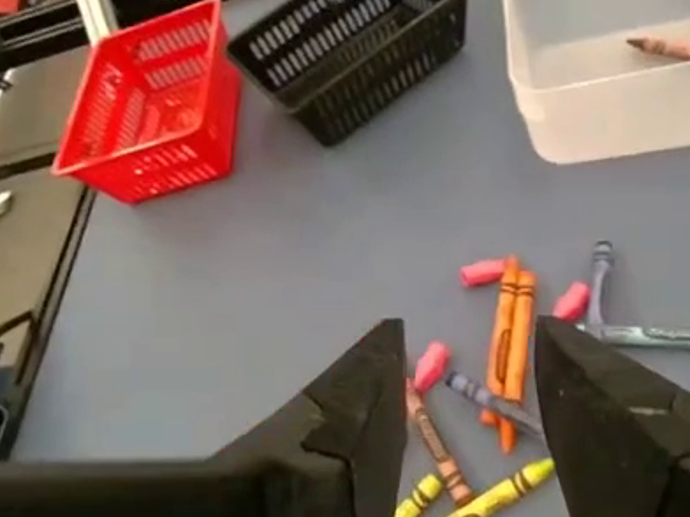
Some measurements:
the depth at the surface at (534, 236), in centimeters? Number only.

30.9

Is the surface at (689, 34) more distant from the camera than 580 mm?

no

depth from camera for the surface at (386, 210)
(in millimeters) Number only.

360

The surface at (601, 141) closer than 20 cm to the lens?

no

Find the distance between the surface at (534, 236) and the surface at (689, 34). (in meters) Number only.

0.178

